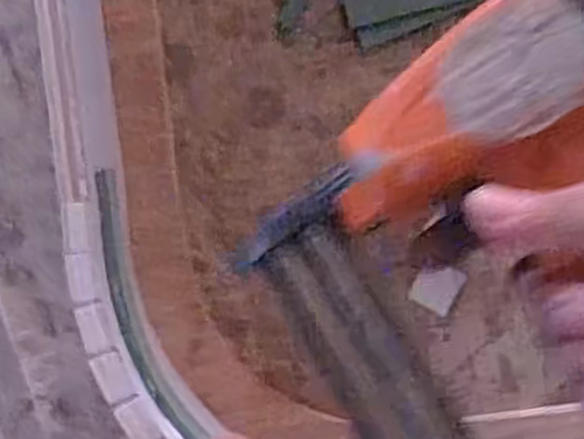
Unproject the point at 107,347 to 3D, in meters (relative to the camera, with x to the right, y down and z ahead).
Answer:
(-0.077, 0.054, 0.359)

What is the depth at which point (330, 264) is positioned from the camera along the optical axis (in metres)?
0.338

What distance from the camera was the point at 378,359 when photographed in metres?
0.333

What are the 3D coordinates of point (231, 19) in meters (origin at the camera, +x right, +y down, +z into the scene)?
(-0.032, -0.105, 0.454)

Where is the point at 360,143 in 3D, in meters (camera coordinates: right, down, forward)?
(0.027, -0.029, 0.332)

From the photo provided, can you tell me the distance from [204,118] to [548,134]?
0.201m

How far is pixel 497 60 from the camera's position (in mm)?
318

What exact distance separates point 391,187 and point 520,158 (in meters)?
0.048

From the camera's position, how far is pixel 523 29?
317 millimetres

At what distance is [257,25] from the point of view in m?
0.455

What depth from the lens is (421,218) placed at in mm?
325

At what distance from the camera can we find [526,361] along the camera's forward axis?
31.4 cm

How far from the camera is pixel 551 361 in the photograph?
1.018ft

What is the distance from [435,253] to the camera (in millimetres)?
326

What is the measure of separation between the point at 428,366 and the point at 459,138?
8.7cm
